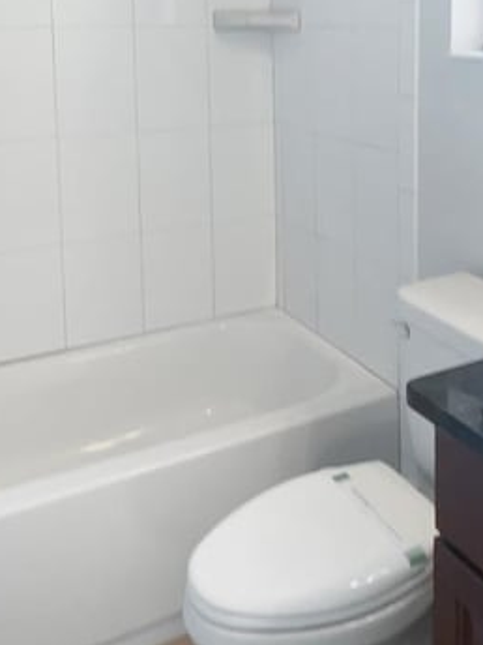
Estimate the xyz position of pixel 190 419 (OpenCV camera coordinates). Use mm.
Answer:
(-144, 278, 2824)

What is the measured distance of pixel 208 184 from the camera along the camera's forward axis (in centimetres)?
278

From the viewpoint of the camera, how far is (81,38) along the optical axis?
2528 mm

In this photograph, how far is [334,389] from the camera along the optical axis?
2.36 metres

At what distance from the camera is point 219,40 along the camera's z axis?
270 cm

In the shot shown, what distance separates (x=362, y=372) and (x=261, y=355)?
457mm

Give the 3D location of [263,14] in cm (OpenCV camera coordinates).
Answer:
(6, -84, 257)

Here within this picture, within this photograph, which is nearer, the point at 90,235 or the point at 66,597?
the point at 66,597

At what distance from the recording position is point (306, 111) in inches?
102

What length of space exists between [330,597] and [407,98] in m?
1.15

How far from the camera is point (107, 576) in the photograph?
2045 millimetres

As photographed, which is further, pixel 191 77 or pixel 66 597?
pixel 191 77

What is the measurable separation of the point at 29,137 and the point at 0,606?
119cm

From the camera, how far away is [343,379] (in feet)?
7.95

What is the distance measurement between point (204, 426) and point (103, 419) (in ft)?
0.95

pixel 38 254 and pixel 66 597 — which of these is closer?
pixel 66 597

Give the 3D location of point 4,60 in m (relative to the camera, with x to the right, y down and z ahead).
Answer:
(-0.59, -0.66, 2.46)

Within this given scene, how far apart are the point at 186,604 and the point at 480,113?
1099 millimetres

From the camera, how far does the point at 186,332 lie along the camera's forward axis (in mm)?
2824

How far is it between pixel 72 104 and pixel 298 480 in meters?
1.29

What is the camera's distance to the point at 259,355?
9.30 ft
